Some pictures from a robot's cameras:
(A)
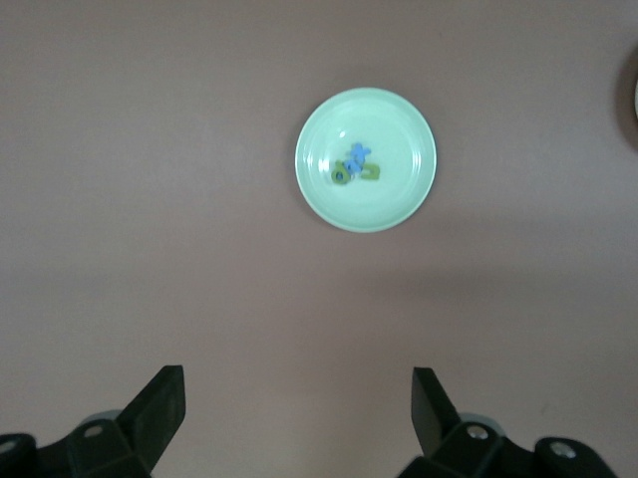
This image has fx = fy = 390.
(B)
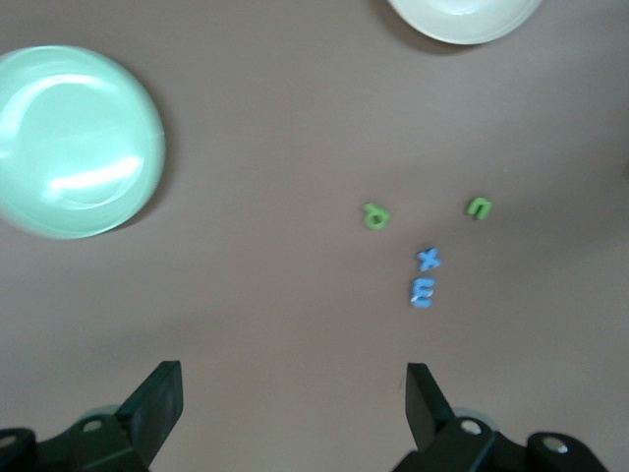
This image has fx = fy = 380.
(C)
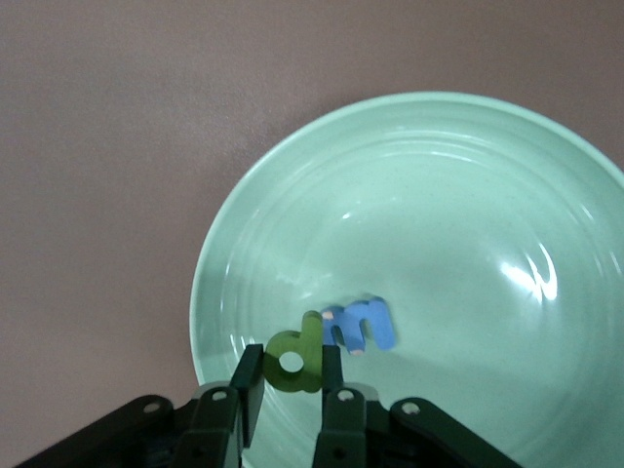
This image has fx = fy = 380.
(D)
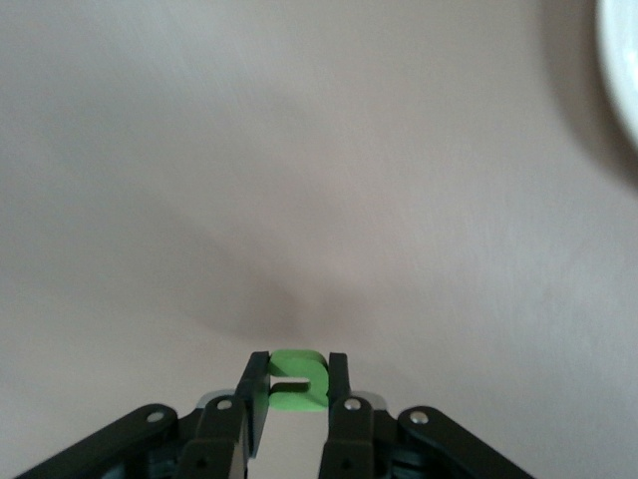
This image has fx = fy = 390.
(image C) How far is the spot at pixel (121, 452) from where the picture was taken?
9.5 cm
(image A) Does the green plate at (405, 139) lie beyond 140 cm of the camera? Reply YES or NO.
NO
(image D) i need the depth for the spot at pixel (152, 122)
18.8 cm
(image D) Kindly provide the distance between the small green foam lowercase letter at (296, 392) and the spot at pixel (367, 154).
11.0 cm
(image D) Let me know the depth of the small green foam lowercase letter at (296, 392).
14.6 cm
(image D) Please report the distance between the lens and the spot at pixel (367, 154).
18.4 cm
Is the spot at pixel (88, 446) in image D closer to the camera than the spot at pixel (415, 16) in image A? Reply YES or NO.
YES
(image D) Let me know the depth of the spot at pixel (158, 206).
19.4 cm
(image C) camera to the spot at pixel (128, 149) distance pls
19.4 cm
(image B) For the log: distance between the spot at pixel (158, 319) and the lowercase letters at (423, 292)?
33.3 cm
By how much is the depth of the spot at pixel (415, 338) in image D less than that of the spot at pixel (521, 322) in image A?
40.8 cm
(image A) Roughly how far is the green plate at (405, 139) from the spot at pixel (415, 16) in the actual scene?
17.4 cm
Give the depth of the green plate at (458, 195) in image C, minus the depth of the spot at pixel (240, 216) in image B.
-28.7 cm
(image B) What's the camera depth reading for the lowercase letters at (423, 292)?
48.2 cm
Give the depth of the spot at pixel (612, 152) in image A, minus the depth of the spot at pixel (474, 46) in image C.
39.7 cm
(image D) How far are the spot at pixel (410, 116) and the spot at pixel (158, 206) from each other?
13.1 cm
